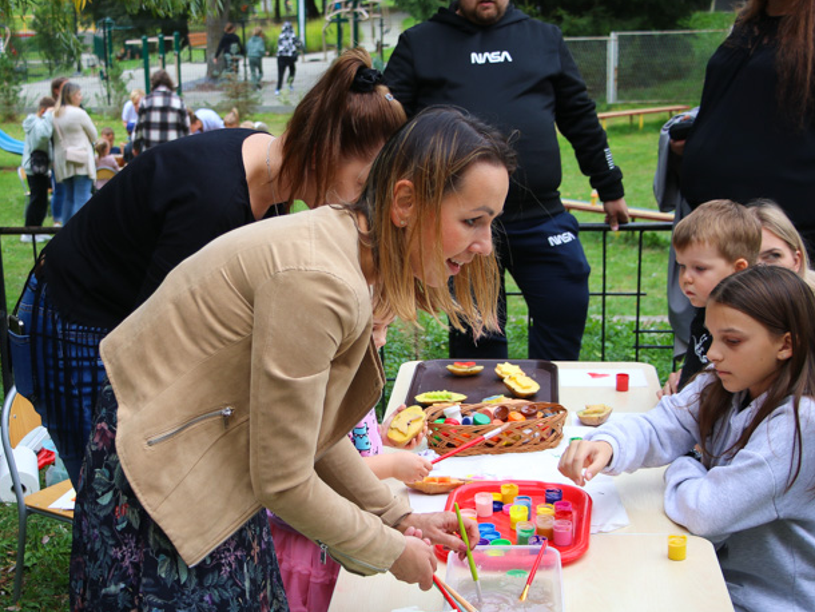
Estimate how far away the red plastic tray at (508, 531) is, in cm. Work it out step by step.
Edges: (452, 491), (587, 550)
Actual span across the view ≈ 32.2 cm
Apparent span = √((587 - 452)² + (550 - 491)²) = 147 px
Focal length ≈ 1000 px
Distance from the camera = focal length · actual span / apparent span = 1000 · 32.2 / 147 = 219.0 cm
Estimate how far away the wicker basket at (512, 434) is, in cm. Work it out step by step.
Edges: (427, 430), (565, 422)
Actual span across the view ≈ 35.6 cm
Apparent span = √((565 - 427)² + (430 - 422)²) = 138 px
Distance from the camera = focal length · actual span / apparent span = 1000 · 35.6 / 138 = 258.0 cm
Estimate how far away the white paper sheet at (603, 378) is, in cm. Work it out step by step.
Edges: (558, 378), (645, 378)
Actual span across the view ≈ 28.6 cm
Apparent span = 645 - 558 = 87 px
Distance from the camera = focal length · actual span / apparent span = 1000 · 28.6 / 87 = 328.7 cm
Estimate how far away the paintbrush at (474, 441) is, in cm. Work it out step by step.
Edges: (430, 463), (510, 423)
Actual span across the view ≈ 22.6 cm
Apparent span = √((510 - 430)² + (463 - 423)²) = 89 px
Distance from the camera = focal length · actual span / apparent span = 1000 · 22.6 / 89 = 253.9 cm
